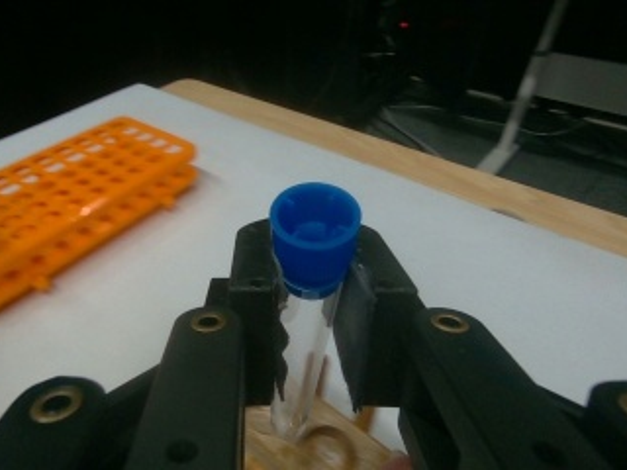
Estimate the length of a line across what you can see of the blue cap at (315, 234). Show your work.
Real span ≈ 2.0 cm
Opposite edges: (315, 183), (315, 296)
Span in pixels = 296 - 183 = 113 px
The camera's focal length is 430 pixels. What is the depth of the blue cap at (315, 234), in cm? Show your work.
Depth = focal length × real span / span in pixels = 430 × 2.0 / 113 = 7.6 cm
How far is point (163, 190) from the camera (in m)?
0.414
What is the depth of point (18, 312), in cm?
33.0
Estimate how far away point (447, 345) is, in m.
0.064
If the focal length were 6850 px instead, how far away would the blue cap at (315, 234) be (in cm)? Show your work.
Depth = focal length × real span / span in pixels = 6850 × 2.0 / 113 = 121.2 cm
